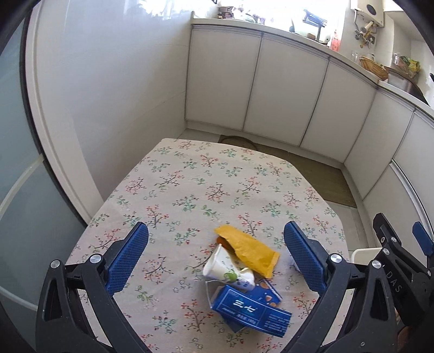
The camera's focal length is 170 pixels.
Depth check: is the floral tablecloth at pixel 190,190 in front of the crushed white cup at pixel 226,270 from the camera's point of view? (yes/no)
no
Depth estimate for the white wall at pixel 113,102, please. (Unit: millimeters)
423
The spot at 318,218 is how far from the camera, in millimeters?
376
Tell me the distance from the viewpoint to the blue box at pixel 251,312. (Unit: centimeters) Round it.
16
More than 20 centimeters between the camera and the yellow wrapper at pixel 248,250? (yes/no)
yes
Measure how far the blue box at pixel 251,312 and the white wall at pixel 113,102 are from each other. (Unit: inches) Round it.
24
